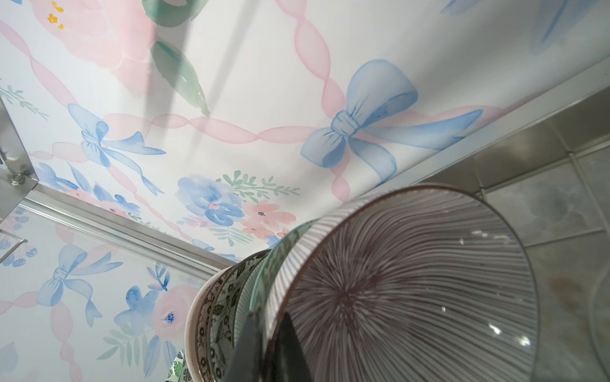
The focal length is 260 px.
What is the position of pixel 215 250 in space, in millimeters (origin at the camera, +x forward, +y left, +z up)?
(658, 243, -148)

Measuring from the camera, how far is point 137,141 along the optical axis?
36.5cm

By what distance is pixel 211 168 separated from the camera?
1.274 ft

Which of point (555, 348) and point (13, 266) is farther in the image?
point (13, 266)

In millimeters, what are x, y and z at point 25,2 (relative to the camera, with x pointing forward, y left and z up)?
(220, 294, 187)

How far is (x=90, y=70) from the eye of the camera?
0.904 feet

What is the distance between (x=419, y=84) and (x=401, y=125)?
0.143 feet

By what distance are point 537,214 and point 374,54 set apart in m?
0.15

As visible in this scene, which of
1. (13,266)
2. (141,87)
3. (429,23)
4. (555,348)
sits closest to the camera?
(555,348)

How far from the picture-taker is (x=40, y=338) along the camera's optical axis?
52.5cm

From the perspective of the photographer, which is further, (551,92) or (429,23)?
(551,92)

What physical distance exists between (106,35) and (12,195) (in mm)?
180

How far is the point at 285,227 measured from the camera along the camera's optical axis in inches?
18.98

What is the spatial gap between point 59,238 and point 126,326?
28.7 cm

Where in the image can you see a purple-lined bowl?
(416, 298)

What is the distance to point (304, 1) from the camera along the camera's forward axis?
0.20 m

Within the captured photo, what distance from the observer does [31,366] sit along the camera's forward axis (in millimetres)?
501

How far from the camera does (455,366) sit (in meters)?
0.13
